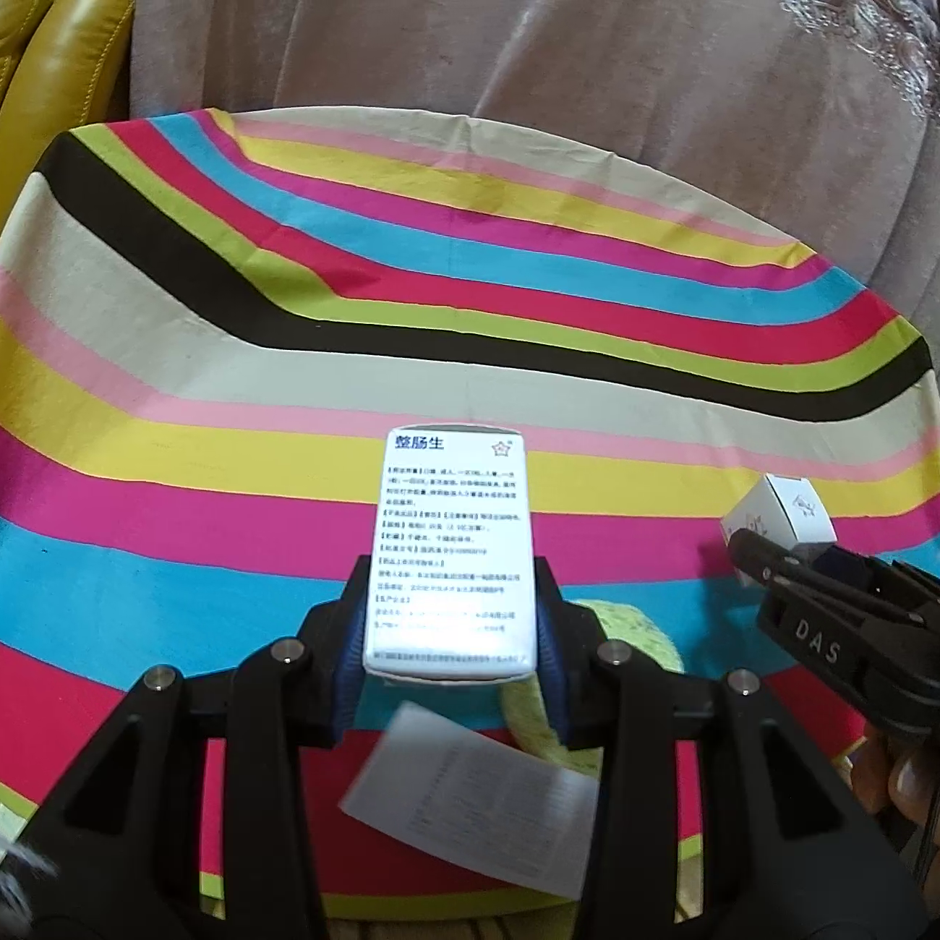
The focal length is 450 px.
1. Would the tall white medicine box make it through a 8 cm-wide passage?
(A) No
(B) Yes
B
